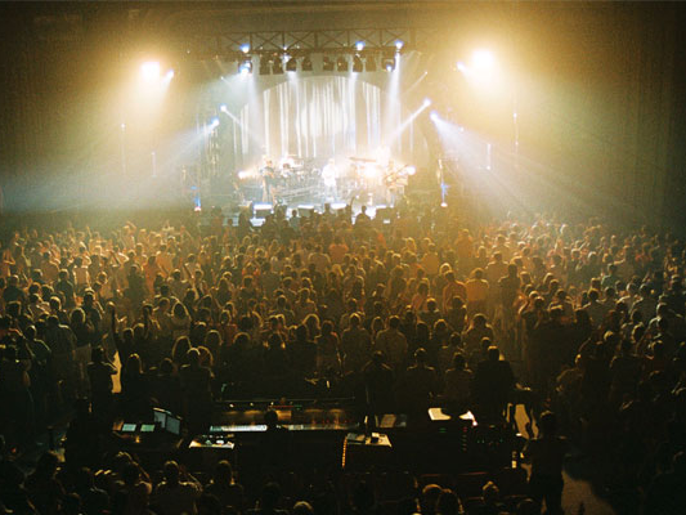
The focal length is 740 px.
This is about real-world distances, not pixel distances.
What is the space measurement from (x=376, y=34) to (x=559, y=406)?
22465 millimetres

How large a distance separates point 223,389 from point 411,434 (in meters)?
2.42

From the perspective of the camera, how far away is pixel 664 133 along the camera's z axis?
1922 centimetres

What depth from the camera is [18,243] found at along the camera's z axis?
595 inches

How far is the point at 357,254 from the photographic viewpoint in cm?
1434

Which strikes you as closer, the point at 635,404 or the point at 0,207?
the point at 635,404

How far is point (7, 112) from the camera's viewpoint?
20087 millimetres

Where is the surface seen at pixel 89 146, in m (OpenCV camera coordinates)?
(-8.09, -3.56, 23.11)

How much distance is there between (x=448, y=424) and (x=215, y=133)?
87.9ft

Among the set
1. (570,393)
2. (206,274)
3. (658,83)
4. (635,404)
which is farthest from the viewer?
(658,83)

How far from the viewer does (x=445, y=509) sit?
17.1 ft

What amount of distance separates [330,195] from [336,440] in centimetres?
2914

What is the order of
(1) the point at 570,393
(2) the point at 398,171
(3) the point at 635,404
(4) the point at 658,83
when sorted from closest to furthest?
(3) the point at 635,404 → (1) the point at 570,393 → (4) the point at 658,83 → (2) the point at 398,171

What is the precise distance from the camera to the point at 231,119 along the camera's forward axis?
1409 inches

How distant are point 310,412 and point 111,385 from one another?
233 cm

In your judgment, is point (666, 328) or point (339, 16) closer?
point (666, 328)

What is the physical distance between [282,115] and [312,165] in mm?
4984

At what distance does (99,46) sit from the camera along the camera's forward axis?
2140 centimetres

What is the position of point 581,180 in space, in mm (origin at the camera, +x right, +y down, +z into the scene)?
(7152, -2307, 22700)

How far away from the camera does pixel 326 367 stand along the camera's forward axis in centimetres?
904

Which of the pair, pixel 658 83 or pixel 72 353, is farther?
pixel 658 83

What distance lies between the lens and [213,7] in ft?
68.7

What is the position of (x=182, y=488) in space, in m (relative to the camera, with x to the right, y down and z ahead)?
(-1.24, 1.79, 5.64)
